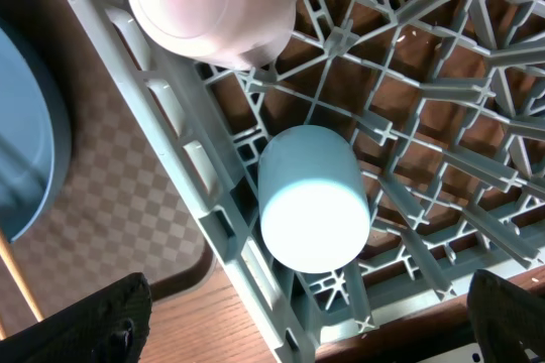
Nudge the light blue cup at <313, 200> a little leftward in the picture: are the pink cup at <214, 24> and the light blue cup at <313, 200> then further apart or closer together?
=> closer together
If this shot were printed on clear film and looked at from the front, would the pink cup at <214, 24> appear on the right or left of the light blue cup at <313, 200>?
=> left
